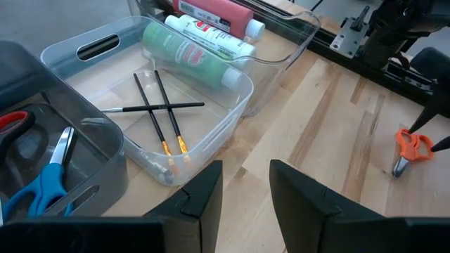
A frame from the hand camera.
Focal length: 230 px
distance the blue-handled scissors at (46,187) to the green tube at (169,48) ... 22.1 centimeters
